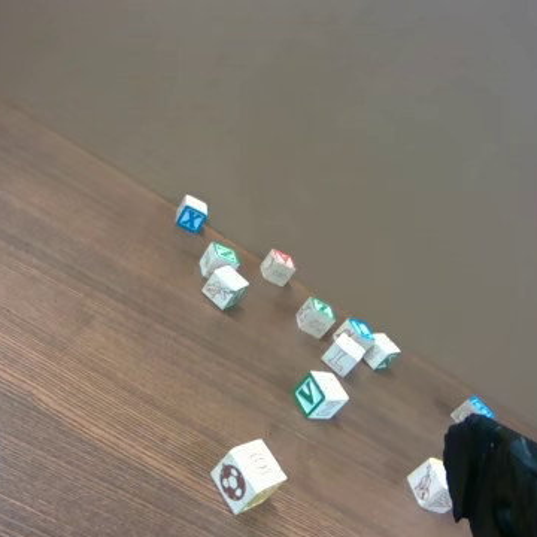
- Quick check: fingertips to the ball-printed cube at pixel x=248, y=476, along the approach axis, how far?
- Approximately 13.7 cm
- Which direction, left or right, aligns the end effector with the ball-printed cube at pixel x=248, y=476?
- Right
